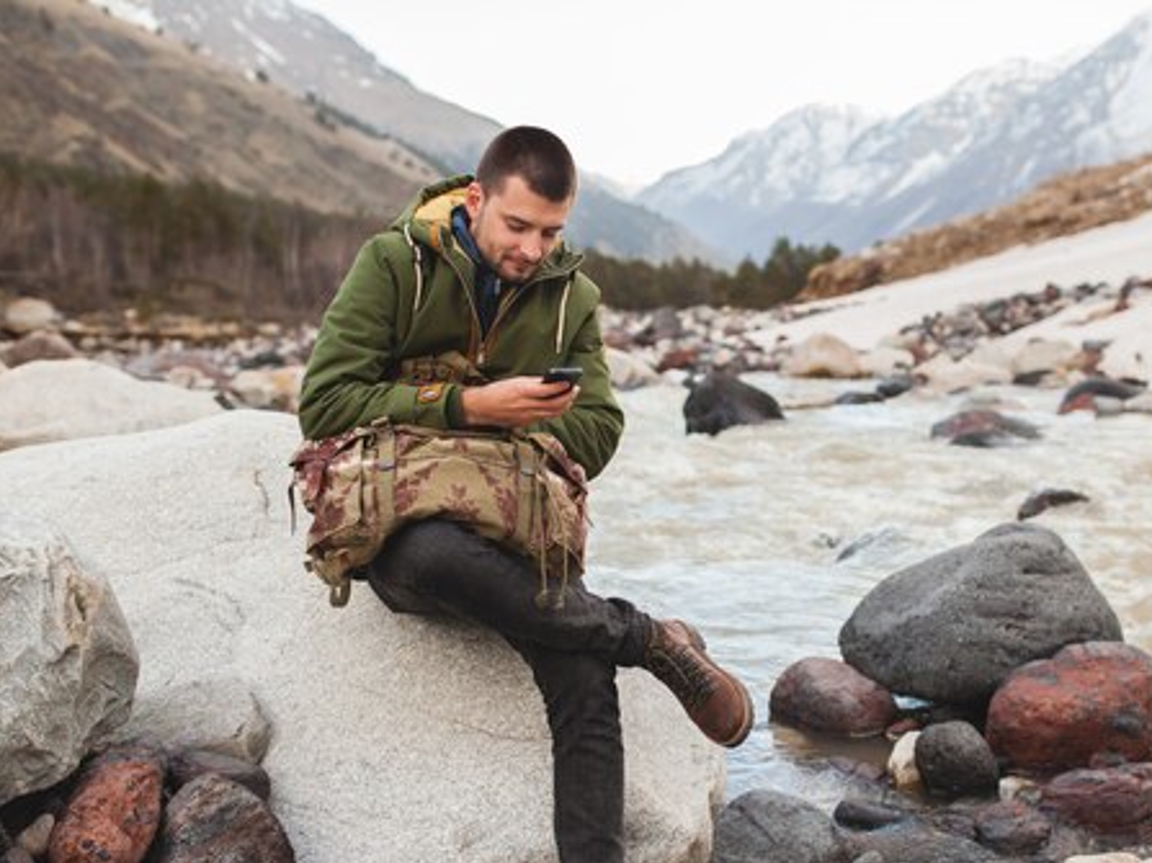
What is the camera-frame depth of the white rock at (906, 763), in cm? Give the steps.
Edge pixels: (906, 731), (907, 789)
Actual size across the view: about 23.4 cm
Size in pixels = sqrt((907 - 906)^2 + (789 - 731)^2) = 58 px
Focal length: about 1220 px
Depth = focal length * actual size / size in pixels = 1220 * 23.4 / 58 = 492.2 cm
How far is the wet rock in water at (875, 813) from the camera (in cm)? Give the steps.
Edge pixels: (832, 815), (907, 815)
Actual size across the view: about 27.9 cm
Size in pixels = 907 - 832 = 75 px
Depth = focal length * actual size / size in pixels = 1220 * 27.9 / 75 = 453.8 cm
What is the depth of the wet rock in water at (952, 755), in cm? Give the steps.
Edge pixels: (914, 761), (998, 761)
Actual size across the view: about 33.2 cm
Size in pixels = 998 - 914 = 84 px
Depth = focal length * actual size / size in pixels = 1220 * 33.2 / 84 = 482.2 cm
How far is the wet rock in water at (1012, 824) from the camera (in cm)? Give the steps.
Edge pixels: (973, 827), (1053, 827)
Actual size across the view: about 28.5 cm
Size in pixels = 1053 - 973 = 80 px
Depth = focal length * actual size / size in pixels = 1220 * 28.5 / 80 = 434.6 cm
